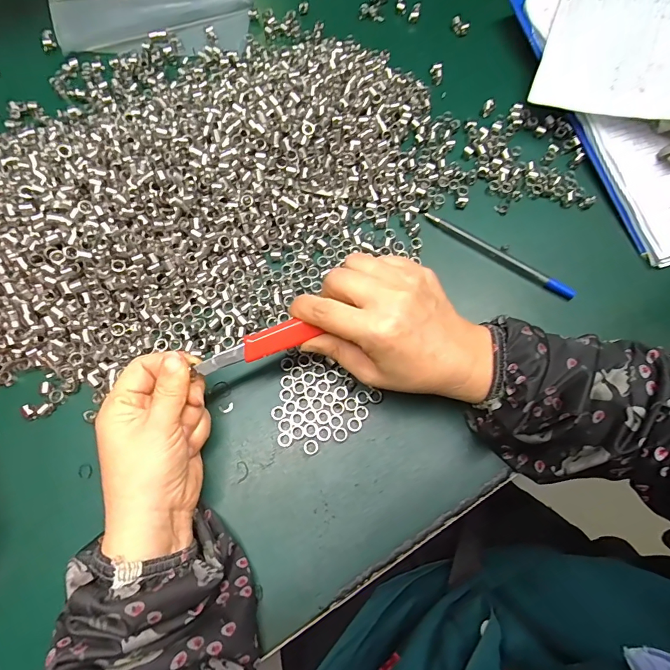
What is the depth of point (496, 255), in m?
0.34
